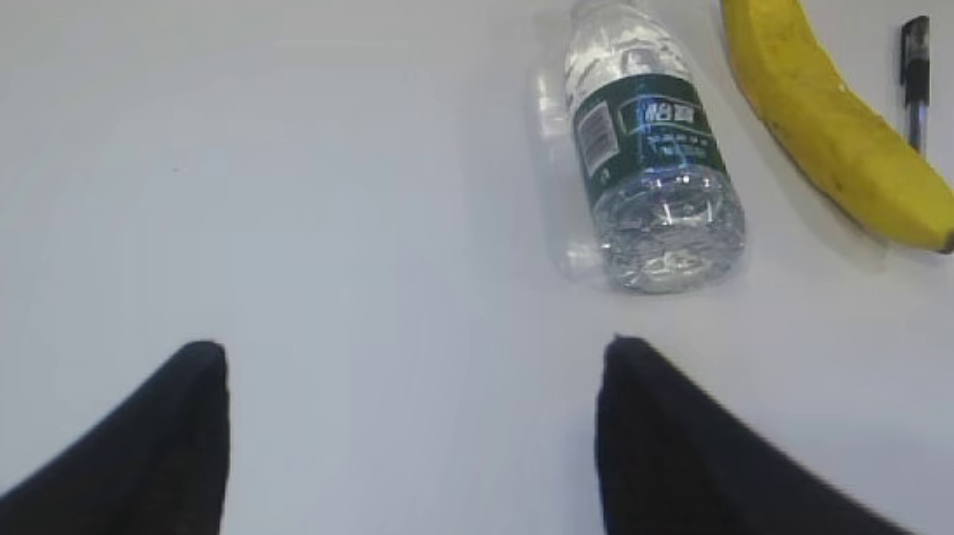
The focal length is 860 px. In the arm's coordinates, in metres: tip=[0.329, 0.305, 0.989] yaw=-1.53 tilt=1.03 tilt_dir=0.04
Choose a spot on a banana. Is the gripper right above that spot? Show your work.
Banana: pixel (839, 142)
Going straight down, the gripper lands: below the image
Offset right in the image ≈ 0.195 m
Offset up in the image ≈ 0.204 m
Image right, in the arm's axes = (cos(yaw), sin(yaw)) = (cos(-1.53), sin(-1.53)) = (0.041, -0.999)
Image up, in the arm's axes = (-sin(yaw), cos(yaw)) = (0.999, 0.041)
Move = offset right · image right + offset up · image up = 0.195 · (0.041, -0.999) + 0.204 · (0.999, 0.041) = (0.212, -0.186) m
Goal = tip + move = (0.329, 0.305) + (0.212, -0.186) = (0.541, 0.119) m
Distance to move = √(0.212² + (-0.186)²) = 0.282 m
Lined up (within 0.02 m)? 0.282 ≥ 0.02, so no
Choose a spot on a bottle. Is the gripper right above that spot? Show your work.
Bottle: pixel (668, 216)
Going straight down, the gripper lands: below the image
Offset right in the image ≈ 0.106 m
Offset up in the image ≈ 0.151 m
Image right, in the arm's axes = (cos(yaw), sin(yaw)) = (cos(-1.53), sin(-1.53)) = (0.041, -0.999)
Image up, in the arm's axes = (-sin(yaw), cos(yaw)) = (0.999, 0.041)
Move = offset right · image right + offset up · image up = 0.106 · (0.041, -0.999) + 0.151 · (0.999, 0.041) = (0.155, -0.100) m
Goal = tip + move = (0.329, 0.305) + (0.155, -0.100) = (0.484, 0.205) m
Distance to move = √(0.155² + (-0.100)²) = 0.184 m
Lined up (within 0.02 m)? 0.184 ≥ 0.02, so no
